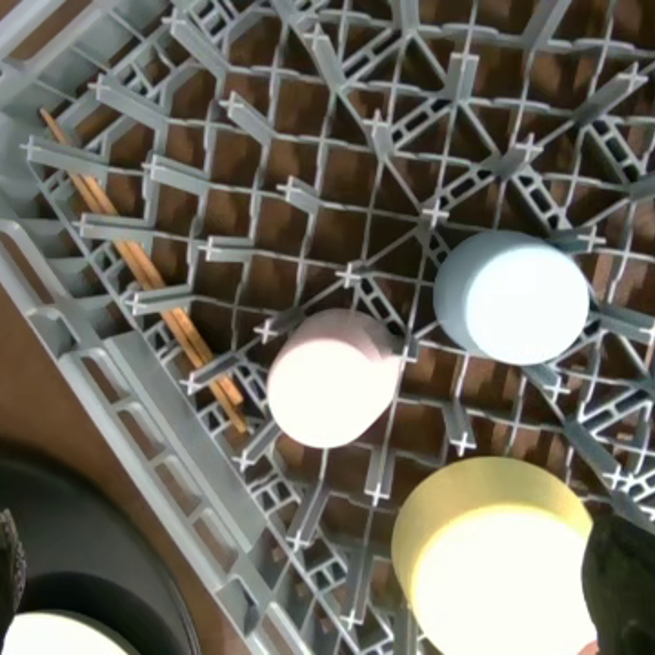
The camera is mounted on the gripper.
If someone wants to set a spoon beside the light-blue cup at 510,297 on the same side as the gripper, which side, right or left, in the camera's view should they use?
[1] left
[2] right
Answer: 1
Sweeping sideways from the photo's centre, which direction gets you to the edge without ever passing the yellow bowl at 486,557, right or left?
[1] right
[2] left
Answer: 2
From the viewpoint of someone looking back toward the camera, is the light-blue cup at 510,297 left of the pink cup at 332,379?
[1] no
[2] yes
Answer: 2
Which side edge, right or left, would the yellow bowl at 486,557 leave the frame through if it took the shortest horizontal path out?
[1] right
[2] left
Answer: 1
